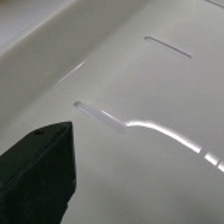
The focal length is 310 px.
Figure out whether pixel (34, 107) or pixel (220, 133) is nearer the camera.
pixel (220, 133)
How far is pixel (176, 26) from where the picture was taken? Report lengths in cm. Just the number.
20.0
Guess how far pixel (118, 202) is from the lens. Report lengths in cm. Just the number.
14.4
